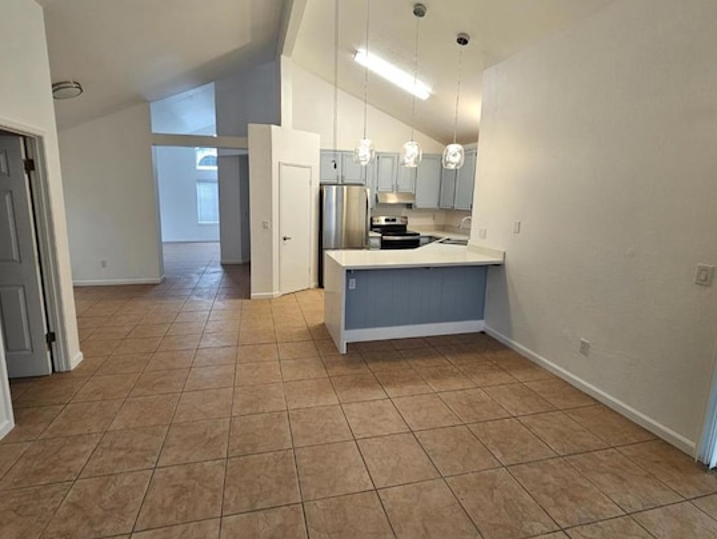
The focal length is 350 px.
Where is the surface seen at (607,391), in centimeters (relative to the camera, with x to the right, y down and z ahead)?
(181, 88, 276)

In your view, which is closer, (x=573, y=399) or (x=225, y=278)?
(x=573, y=399)

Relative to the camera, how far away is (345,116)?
6.22 meters

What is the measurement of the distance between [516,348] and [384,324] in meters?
1.29

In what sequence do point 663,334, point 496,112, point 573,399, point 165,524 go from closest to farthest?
point 165,524 → point 663,334 → point 573,399 → point 496,112

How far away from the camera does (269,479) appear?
1917 mm

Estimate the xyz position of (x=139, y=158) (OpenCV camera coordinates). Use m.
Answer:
(-3.37, -1.72, 5.12)

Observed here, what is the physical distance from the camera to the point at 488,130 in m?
3.68

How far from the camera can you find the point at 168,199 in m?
10.2

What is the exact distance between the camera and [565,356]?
308cm

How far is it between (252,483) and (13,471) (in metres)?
1.31

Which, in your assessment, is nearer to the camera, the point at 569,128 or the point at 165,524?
the point at 165,524

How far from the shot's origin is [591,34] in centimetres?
261

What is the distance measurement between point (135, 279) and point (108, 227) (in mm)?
901

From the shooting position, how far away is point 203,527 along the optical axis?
1626 millimetres

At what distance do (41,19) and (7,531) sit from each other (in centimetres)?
320

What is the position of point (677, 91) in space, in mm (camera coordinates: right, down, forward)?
(1884, -1064, 2165)

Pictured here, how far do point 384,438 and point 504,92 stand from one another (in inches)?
129

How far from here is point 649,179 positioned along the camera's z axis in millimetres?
2346

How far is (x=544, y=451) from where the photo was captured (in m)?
2.25

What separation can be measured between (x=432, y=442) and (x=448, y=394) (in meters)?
0.60

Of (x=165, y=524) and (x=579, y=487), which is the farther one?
(x=579, y=487)

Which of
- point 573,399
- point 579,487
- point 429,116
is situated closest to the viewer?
point 579,487
